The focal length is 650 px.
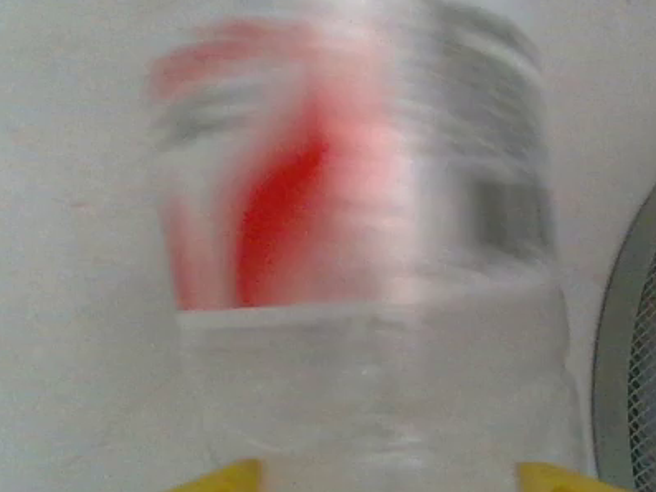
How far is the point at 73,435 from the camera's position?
0.155 m

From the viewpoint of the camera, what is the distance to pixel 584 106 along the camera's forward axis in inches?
7.89

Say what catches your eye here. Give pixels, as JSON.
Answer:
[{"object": "plastic bottle", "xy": [367, 260]}]

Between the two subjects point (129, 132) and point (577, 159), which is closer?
point (129, 132)

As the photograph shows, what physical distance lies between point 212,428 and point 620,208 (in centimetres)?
13.9

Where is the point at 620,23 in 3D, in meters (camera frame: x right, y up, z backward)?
(0.096, 0.073, -0.207)

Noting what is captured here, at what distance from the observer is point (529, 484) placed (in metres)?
0.081

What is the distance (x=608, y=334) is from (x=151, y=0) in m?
0.157

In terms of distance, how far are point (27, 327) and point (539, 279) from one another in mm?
134

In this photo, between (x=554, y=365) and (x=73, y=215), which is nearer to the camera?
(x=73, y=215)

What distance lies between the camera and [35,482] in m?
0.152

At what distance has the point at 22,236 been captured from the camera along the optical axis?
15.7cm

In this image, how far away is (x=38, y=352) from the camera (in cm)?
15.5

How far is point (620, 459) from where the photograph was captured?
0.180 m

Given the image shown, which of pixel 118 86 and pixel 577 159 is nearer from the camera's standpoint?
pixel 118 86

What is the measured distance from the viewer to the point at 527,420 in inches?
6.94

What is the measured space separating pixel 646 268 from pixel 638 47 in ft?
0.259

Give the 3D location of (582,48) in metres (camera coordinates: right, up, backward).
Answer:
(0.082, 0.063, -0.203)
